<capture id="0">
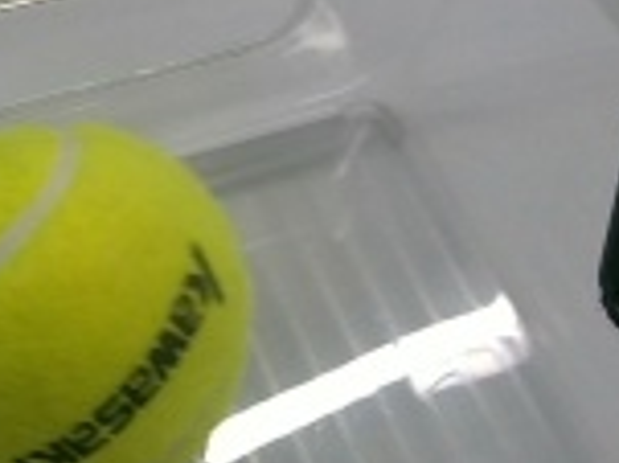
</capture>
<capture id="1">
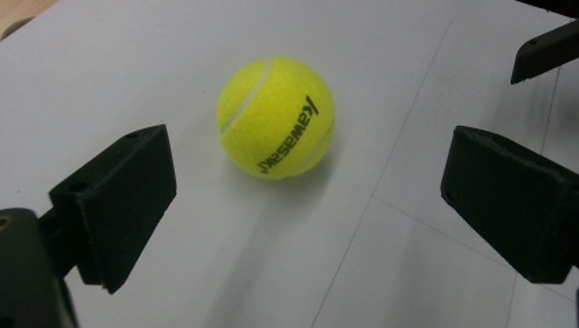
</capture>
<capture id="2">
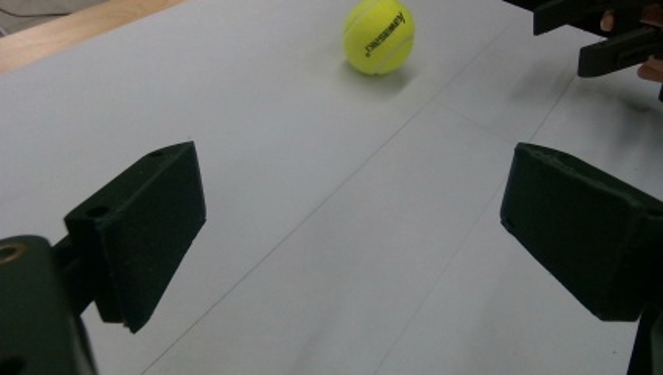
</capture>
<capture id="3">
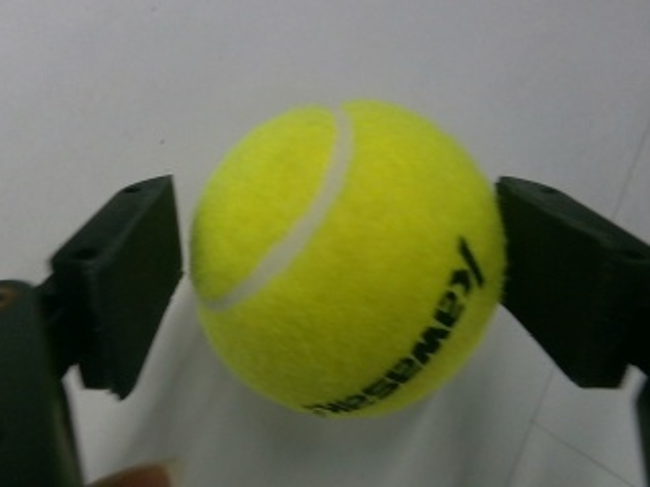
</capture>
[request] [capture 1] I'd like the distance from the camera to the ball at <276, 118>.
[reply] Somewhere near 13.7 cm.
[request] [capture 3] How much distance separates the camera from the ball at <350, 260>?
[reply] Looks like 6.8 cm.
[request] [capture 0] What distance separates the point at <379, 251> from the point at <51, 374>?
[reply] approx 9.6 cm
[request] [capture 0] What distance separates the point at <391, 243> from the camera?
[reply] It's roughly 20.4 cm from the lens.
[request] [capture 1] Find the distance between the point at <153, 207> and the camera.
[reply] It's roughly 8.2 cm from the lens.
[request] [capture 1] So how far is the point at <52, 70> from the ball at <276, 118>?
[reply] Approximately 19.8 cm.
